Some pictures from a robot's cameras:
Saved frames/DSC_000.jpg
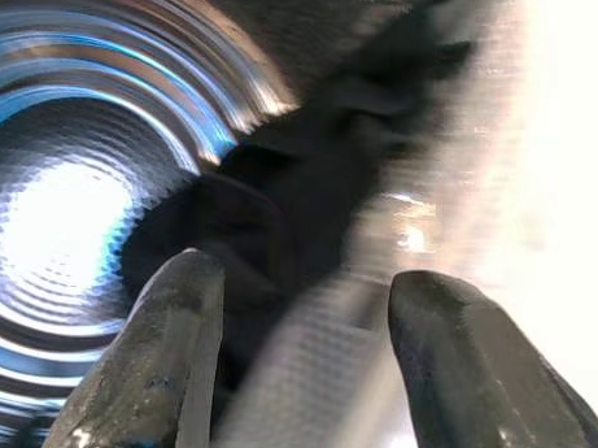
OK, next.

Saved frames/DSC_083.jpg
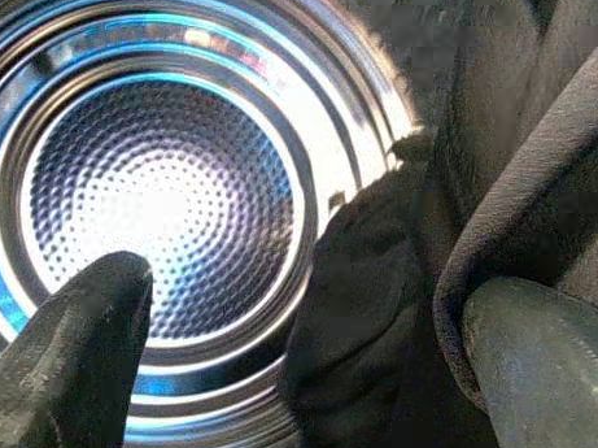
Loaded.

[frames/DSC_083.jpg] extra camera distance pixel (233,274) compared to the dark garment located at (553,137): 501mm
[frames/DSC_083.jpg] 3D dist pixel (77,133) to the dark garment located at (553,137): 548mm
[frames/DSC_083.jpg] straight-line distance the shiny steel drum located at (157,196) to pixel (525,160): 523mm
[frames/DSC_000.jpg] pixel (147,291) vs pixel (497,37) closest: pixel (147,291)
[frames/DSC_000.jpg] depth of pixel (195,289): 77mm
